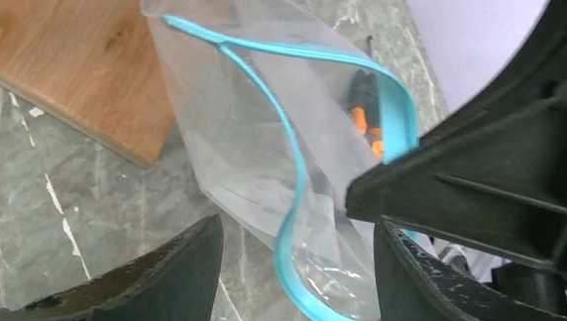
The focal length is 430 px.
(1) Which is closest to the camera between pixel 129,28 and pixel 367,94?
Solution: pixel 129,28
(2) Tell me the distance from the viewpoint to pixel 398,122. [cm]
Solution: 15.9
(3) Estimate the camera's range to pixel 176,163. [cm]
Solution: 31.1
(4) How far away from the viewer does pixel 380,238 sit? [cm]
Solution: 12.8
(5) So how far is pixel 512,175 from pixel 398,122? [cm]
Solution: 4.7
